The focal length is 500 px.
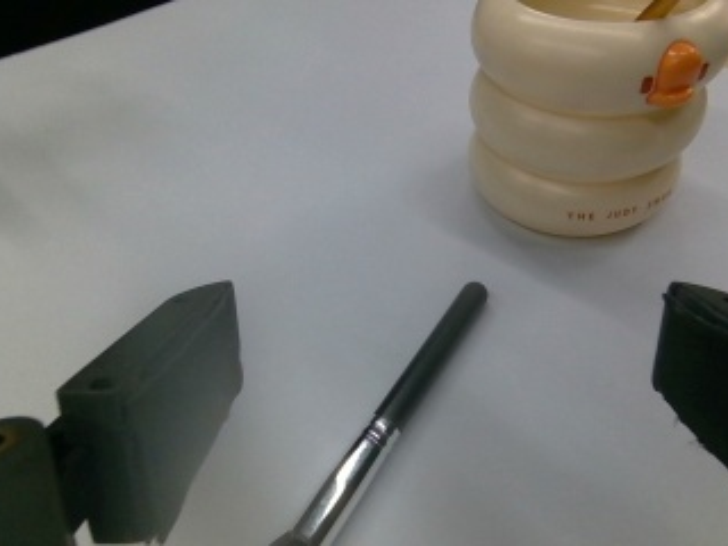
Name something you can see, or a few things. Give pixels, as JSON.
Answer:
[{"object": "cream ring-stacked holder", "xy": [606, 119]}]

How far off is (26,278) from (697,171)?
353 mm

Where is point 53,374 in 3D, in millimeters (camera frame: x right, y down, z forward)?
(-131, 43, 218)

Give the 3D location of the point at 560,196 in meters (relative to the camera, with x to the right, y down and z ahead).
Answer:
(0.087, -0.034, 0.211)

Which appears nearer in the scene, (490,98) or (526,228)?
(490,98)

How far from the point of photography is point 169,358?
0.071 m

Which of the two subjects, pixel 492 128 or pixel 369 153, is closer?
pixel 492 128

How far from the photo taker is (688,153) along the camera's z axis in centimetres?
26.2

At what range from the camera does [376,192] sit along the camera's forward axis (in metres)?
0.272

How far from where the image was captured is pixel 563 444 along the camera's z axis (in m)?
0.167

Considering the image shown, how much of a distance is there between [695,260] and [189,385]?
8.83 inches

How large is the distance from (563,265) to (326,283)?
11.0 centimetres

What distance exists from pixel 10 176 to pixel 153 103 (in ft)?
0.339

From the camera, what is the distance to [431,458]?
0.171 meters

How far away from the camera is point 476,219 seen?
0.248 metres

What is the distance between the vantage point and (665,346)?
88 mm

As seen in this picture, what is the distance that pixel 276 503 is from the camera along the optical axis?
0.553ft

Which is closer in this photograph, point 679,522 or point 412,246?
point 679,522
